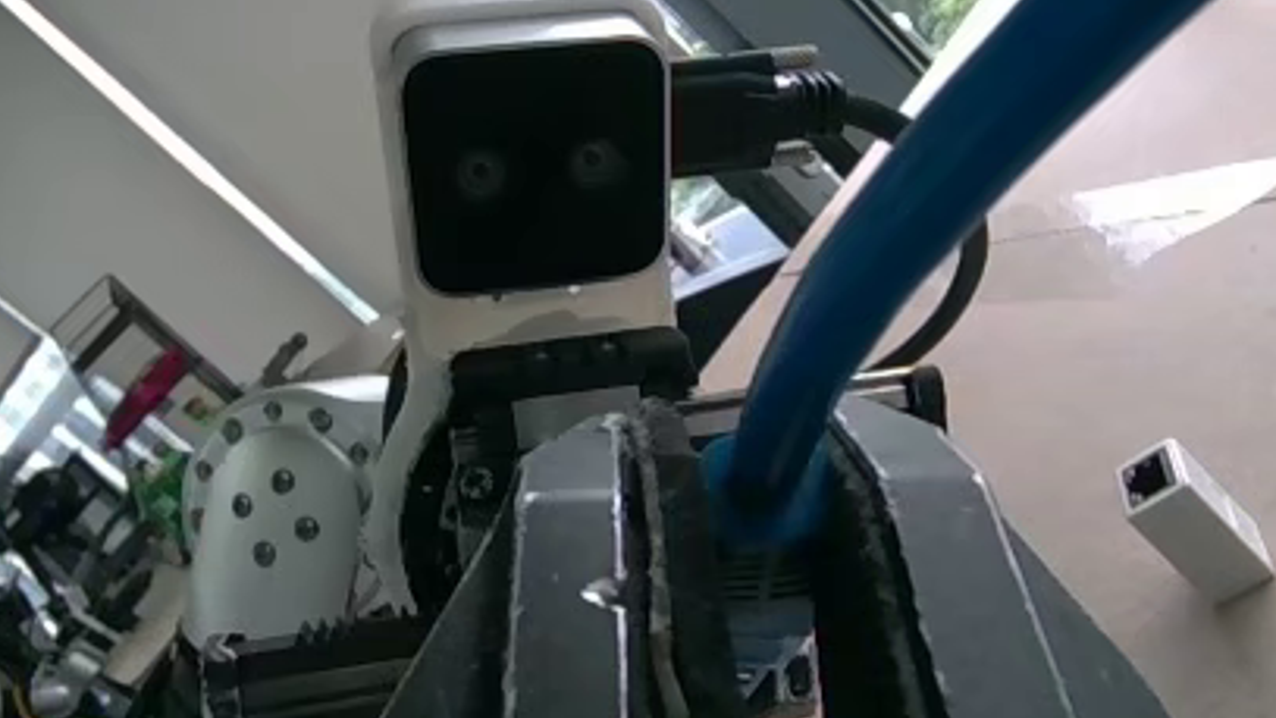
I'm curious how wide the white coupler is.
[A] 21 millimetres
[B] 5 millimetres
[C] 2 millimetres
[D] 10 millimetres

[A]

